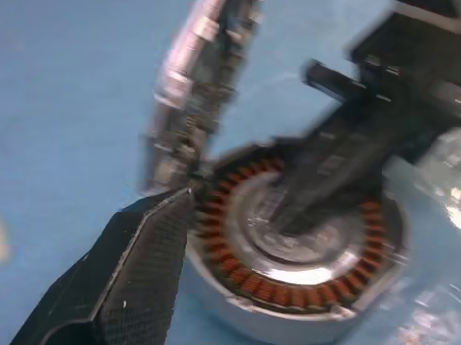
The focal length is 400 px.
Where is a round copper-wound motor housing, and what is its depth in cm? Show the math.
Pixel: (291, 292)
Edges: (204, 196), (373, 301)
Size in the image = √((373 − 204)² + (301 − 196)²) = 199 px
True size ≈ 7.3 cm
Depth = focal length × true size / size in the image = 400 × 7.3 / 199 = 14.7 cm
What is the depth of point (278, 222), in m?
0.15
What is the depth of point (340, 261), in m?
0.15
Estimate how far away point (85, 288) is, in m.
0.06
